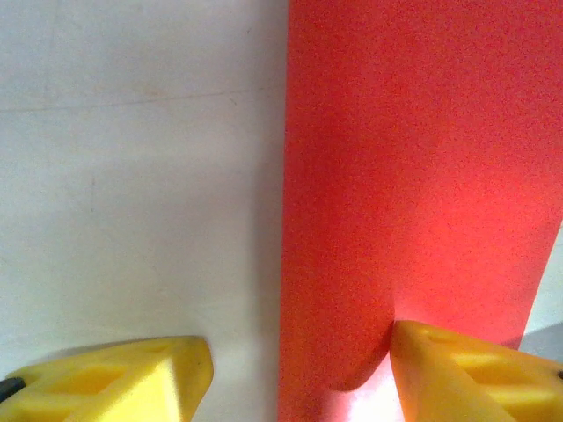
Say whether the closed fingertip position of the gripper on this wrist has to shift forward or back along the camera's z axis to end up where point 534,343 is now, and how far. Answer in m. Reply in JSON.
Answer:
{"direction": "forward", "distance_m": 0.028}

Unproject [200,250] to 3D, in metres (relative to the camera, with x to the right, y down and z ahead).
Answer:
(-0.019, 0.009, 0.078)

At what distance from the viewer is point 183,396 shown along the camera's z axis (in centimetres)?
7.9

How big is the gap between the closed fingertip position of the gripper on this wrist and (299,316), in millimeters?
13

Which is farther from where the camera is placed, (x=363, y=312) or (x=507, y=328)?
(x=507, y=328)

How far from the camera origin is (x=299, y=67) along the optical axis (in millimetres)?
63

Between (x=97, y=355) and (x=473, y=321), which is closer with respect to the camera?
(x=97, y=355)

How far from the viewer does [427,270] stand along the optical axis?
3.55 inches

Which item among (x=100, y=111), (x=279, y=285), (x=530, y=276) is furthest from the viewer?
(x=530, y=276)

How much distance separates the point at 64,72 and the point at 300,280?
6.2 centimetres

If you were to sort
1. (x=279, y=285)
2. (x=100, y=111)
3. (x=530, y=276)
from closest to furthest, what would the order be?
(x=100, y=111)
(x=279, y=285)
(x=530, y=276)

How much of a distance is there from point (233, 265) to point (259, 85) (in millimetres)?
40

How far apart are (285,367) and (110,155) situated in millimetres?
68

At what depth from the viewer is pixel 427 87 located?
0.072 m

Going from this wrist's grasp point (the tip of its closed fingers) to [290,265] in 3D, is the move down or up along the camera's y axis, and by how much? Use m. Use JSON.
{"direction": "up", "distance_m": 0.022}

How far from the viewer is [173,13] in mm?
61

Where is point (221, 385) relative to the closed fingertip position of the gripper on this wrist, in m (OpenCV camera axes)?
(-0.018, 0.013, 0.000)

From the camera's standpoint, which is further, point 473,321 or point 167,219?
point 473,321

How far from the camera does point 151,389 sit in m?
0.071

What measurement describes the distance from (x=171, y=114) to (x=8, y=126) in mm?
28

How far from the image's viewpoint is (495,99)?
79mm

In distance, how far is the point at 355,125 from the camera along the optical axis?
70 mm

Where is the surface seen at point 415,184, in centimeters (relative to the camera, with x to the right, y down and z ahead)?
(3.1, -0.6, 7.9)

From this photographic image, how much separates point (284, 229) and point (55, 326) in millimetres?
56

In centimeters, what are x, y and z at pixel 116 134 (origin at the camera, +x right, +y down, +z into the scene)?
(-3.2, -1.5, 6.6)

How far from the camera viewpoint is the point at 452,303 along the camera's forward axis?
99 mm

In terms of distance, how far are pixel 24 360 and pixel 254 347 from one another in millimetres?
53
